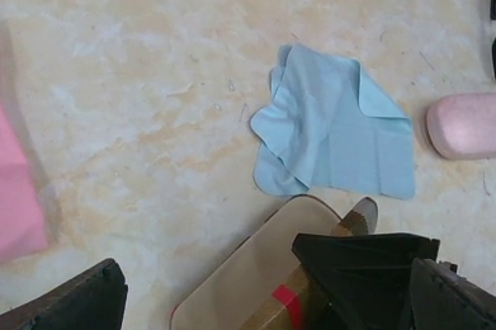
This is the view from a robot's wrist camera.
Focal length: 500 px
Lateral offset, tool tip to the pink case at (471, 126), in centimetres?
Answer: right 18.9
How far ahead of the fingertips, along the approach axis, is the light-blue cloth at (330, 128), in centimetres? Number only.
Answer: 25.9
left or right to line up w/ the light-blue cloth?
Answer: right
What distance along the pointing axis separates the jaws from the pink case, in centimetres? Number only.
Answer: 27.8
